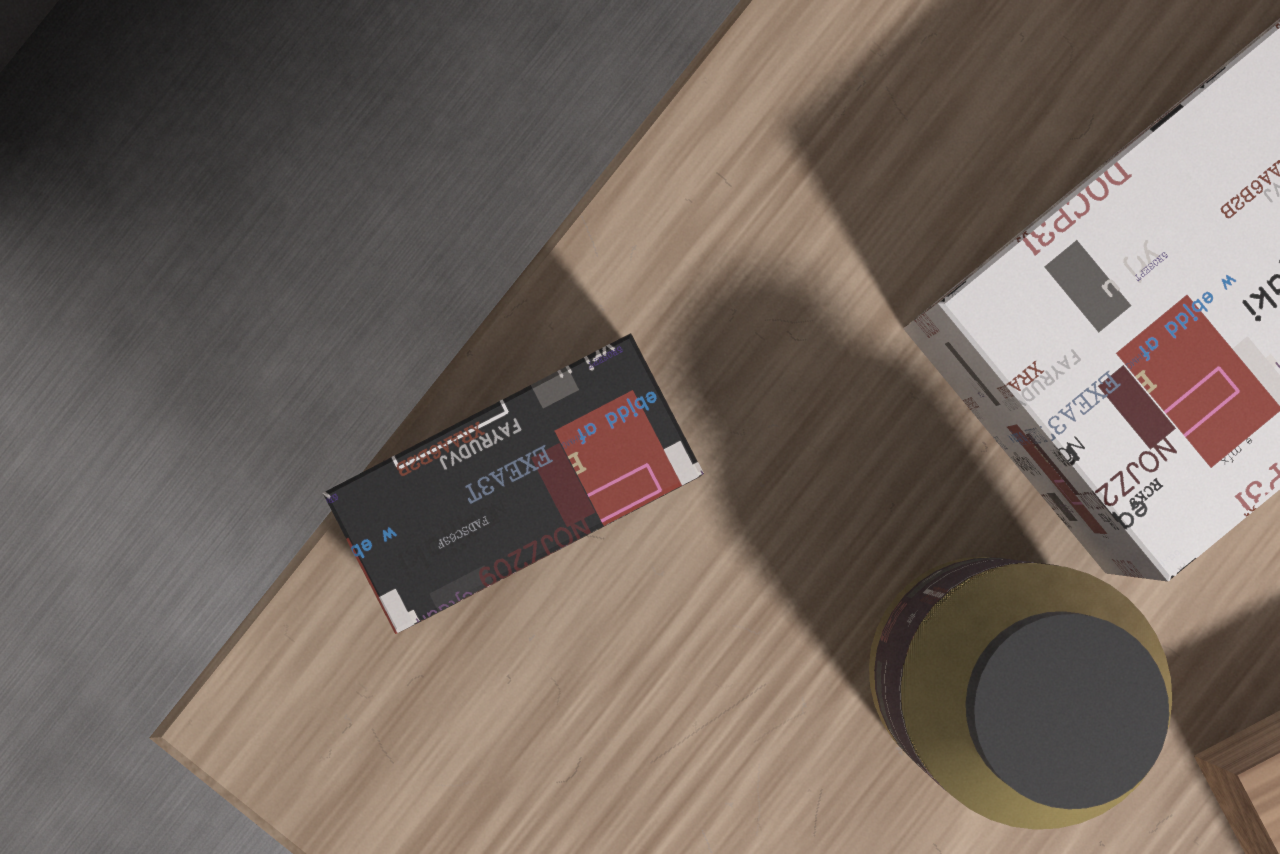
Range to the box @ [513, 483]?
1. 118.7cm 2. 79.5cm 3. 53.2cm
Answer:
3
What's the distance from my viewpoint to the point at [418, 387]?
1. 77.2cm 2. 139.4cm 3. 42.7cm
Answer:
2
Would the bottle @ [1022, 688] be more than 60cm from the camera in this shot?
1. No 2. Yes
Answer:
1
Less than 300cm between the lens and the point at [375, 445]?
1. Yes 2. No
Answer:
1
